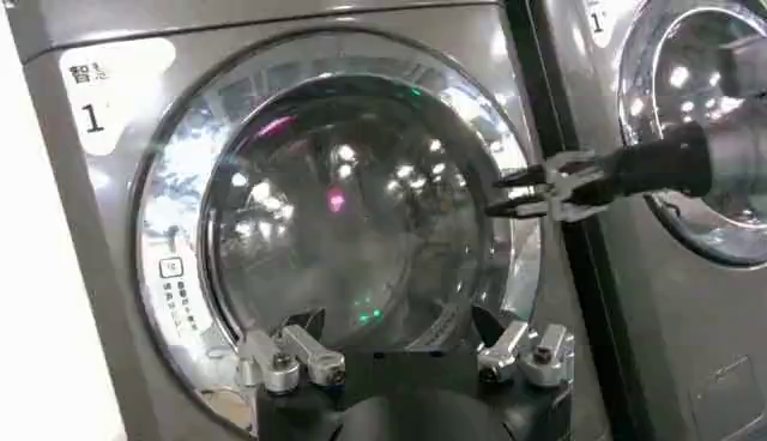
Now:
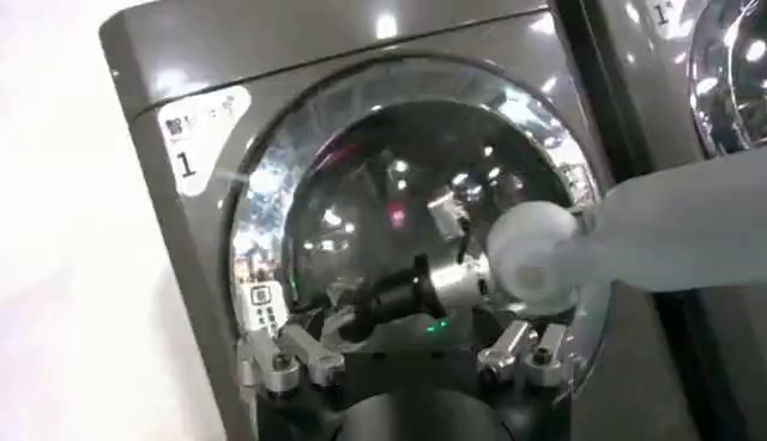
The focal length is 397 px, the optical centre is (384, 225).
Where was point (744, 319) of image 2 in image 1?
[652, 315]
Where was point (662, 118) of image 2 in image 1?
[594, 122]
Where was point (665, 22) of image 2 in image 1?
[600, 30]
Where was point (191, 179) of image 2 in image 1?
[97, 135]
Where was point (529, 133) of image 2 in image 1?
[469, 123]
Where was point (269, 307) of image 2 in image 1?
[179, 281]
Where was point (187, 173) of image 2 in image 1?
[93, 128]
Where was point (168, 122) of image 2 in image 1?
[72, 69]
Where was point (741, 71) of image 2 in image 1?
[664, 93]
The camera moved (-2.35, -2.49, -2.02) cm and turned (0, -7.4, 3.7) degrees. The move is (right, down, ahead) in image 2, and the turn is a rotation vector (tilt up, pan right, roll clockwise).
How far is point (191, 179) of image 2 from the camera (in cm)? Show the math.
Same point in image 1: (97, 135)
Lens distortion: small
Corrected for the turn = (97, 135) rotated by (0, 7.4, -3.7) degrees = (164, 158)
Shift in x = 164 − 191 = -27 px
Pixels from centre = 164 − 384 = -220 px
Depth = (focal length × move right − pixels from centre × move ahead) ÷ shift = (397 × (-2.35) − (-220) × (-2.02)) ÷ (-27) = (-932.95 − 444.4) ÷ (-27) = -1377.35 ÷ (-27) = 51.0 cm
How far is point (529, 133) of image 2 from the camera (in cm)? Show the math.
Same point in image 1: (469, 123)
Lens distortion: small
Corrected for the turn = (469, 123) rotated by (0, 7.4, -3.7) degrees = (517, 112)
Shift in y = 112 − 133 = -21 px
Pixels from centre = 112 − 225 = -113 px
Depth = (focal length × move down − pixels from centre × move ahead) ÷ shift = (397 × (-2.49) − (-113) × (-2.02)) ÷ (-21) = (-988.53 − 228.26) ÷ (-21) = -1216.79 ÷ (-21) = 57.9 cm
